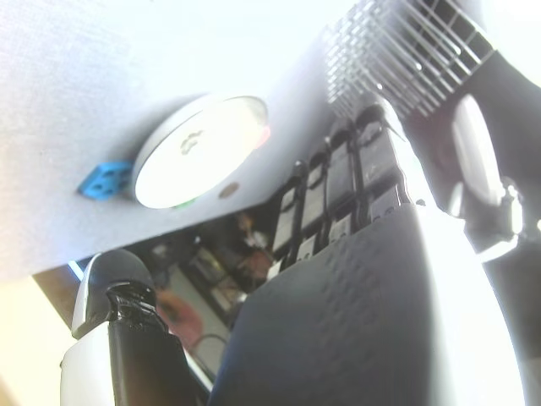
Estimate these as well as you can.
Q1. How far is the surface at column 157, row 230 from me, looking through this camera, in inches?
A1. Its depth is about 18.6 in.

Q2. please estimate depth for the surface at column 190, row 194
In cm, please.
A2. Roughly 39.8 cm from the viewpoint.

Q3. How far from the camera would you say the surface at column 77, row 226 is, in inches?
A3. The surface at column 77, row 226 sits about 11.8 in away.

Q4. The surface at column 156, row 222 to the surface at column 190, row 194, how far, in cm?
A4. I'd say 9.4 cm.

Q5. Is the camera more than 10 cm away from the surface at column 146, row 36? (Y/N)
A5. Y

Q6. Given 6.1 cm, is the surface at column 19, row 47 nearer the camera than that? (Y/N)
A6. N

